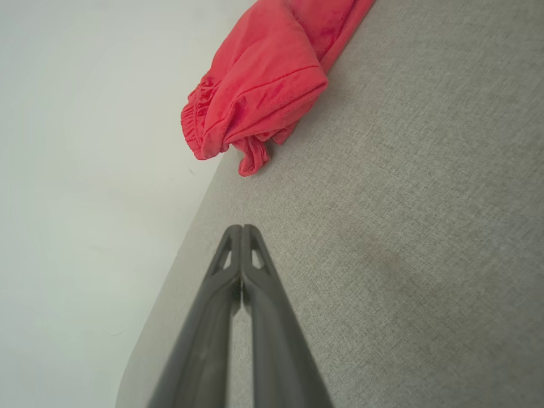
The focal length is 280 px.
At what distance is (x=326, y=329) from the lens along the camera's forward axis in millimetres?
163

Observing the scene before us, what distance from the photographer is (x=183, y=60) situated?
0.451 m

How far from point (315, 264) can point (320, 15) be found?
8.18 inches

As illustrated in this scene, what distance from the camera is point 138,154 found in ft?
1.673

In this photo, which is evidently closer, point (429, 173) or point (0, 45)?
point (429, 173)

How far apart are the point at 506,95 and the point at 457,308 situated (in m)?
0.095

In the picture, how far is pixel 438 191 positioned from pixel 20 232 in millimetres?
708

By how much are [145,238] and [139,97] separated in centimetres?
30.3

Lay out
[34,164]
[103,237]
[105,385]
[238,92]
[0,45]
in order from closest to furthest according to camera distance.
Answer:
[238,92]
[0,45]
[34,164]
[103,237]
[105,385]

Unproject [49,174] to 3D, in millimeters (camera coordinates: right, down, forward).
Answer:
(-413, -55, 482)

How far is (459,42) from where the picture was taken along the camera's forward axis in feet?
0.501

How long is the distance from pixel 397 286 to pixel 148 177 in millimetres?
510

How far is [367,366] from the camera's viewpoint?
0.454ft

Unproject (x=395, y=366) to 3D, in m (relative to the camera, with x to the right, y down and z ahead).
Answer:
(0.056, 0.073, 0.129)

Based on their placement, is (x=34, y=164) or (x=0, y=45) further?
(x=34, y=164)

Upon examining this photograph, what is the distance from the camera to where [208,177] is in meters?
0.572

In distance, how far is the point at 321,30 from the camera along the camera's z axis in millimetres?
242

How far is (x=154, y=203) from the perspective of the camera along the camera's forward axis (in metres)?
0.568

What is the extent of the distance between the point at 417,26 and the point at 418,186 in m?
0.112

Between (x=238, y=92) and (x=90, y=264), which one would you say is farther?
(x=90, y=264)

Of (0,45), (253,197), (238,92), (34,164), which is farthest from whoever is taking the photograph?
(34,164)

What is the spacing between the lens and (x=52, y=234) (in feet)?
1.777

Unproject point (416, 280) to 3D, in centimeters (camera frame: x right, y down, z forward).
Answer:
(6.7, 3.5, 13.3)
